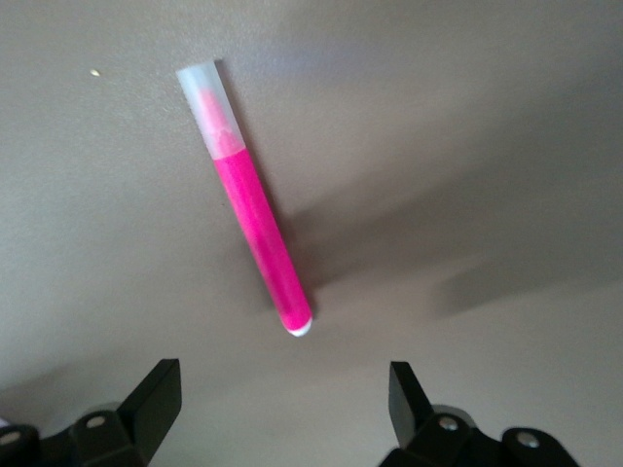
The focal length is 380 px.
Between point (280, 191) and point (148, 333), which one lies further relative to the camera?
point (148, 333)

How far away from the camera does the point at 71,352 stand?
0.24m

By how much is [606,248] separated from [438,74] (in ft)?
0.36

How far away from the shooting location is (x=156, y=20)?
0.468 feet

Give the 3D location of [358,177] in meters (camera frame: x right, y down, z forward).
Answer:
(0.019, -0.025, 0.163)

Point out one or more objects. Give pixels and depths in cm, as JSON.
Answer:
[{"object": "pen", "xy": [251, 213], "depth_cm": 16.6}]

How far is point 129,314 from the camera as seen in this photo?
0.22 meters

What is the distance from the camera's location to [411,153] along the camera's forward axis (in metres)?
0.16

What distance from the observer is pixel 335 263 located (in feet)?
0.61

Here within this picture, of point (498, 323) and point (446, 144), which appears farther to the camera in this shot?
point (498, 323)

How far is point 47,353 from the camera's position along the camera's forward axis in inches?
9.49

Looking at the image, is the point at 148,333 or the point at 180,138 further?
the point at 148,333

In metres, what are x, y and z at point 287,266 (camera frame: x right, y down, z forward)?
(-0.013, 0.015, 0.181)

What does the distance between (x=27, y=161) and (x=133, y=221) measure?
2.17 inches

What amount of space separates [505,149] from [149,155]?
0.500ft

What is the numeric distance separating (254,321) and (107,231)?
90 mm

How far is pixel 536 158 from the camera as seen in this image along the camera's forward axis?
0.496 feet

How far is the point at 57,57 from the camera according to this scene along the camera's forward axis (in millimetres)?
153
